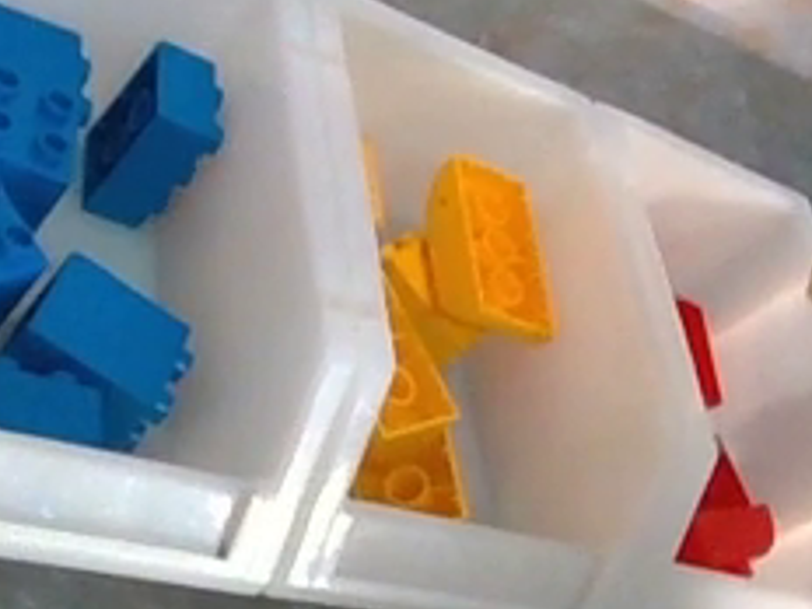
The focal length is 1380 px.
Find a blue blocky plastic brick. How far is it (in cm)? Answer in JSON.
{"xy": [155, 131], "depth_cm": 39.2}
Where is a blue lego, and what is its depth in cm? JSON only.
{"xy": [54, 407], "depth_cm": 33.4}
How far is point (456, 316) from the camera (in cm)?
42.8
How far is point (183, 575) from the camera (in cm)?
33.7
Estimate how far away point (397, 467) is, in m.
0.411
